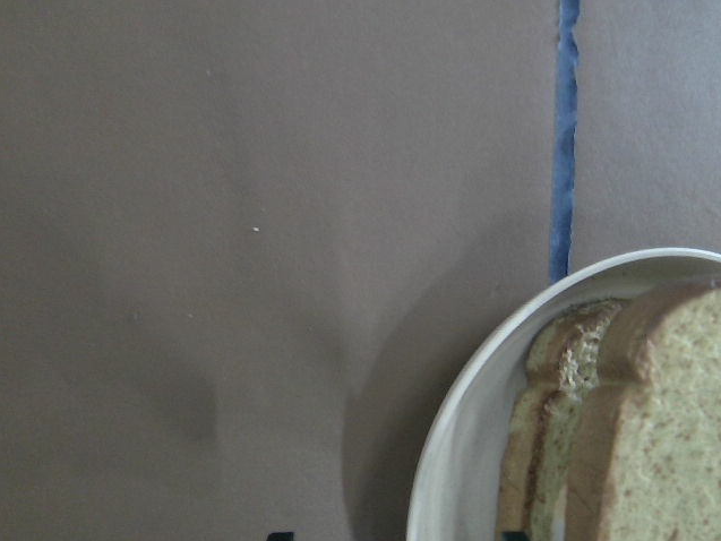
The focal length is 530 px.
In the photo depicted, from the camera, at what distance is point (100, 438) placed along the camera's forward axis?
0.173m

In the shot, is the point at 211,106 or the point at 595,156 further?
the point at 595,156

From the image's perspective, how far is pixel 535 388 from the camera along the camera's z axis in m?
0.190

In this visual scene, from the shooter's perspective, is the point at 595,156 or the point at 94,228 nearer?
the point at 94,228

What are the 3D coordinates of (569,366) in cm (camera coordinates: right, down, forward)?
(7.3, 3.3, 18.3)

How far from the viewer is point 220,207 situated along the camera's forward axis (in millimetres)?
177

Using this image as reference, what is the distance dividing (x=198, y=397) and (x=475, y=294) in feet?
0.356

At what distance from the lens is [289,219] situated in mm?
183

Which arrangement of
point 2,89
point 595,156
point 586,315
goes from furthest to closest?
point 595,156
point 586,315
point 2,89

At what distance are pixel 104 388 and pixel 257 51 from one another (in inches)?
4.81

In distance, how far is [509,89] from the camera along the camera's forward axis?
0.201 metres

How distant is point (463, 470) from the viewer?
19.1cm

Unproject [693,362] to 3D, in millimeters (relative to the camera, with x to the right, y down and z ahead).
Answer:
(95, 26, 150)

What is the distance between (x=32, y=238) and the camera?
163mm

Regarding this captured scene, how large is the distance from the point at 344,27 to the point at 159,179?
0.269 feet

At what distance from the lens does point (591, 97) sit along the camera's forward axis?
211 millimetres

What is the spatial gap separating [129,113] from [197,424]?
0.345 feet

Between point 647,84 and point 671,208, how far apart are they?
5.3 centimetres

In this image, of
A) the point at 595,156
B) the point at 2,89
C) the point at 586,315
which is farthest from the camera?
the point at 595,156

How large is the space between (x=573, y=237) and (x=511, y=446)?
0.087m

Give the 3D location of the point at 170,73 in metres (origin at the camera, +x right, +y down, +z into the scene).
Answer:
(-0.061, -0.063, 0.169)

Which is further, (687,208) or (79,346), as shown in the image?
(687,208)

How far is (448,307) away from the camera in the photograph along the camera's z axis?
201mm
